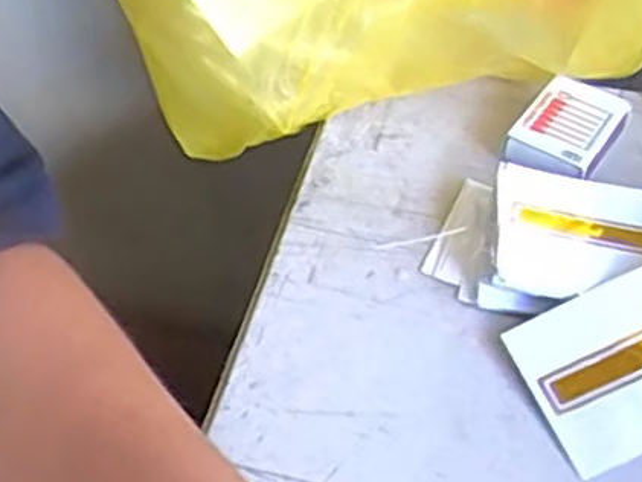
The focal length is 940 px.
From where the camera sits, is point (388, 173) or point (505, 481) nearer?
point (505, 481)

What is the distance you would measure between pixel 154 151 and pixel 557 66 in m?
0.37

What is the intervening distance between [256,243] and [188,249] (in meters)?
0.06

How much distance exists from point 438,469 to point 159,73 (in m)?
0.22

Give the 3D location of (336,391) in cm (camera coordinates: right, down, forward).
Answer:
(0.5, 5.2, 33.9)

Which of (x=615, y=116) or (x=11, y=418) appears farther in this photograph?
(x=615, y=116)

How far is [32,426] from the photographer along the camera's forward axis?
0.27 metres

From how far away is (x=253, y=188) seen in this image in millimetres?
717

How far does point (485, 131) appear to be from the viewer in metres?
0.44

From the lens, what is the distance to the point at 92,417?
257 millimetres

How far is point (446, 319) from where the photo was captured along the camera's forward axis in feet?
1.19

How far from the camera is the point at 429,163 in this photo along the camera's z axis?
0.42 m

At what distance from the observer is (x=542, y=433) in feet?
1.08

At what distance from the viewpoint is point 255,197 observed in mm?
721

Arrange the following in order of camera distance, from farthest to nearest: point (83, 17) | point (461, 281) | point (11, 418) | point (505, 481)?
point (83, 17), point (461, 281), point (505, 481), point (11, 418)

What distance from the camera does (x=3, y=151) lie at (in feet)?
1.11

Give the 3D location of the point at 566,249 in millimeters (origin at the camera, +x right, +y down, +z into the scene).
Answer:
(94, 3, 366)

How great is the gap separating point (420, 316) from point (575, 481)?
0.08 metres

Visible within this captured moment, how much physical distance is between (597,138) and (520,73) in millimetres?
57

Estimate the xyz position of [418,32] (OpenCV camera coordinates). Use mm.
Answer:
(43, -92, 410)

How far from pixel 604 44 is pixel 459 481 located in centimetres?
21.7

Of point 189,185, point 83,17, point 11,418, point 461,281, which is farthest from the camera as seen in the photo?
point 189,185

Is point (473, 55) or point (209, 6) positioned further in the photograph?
point (473, 55)
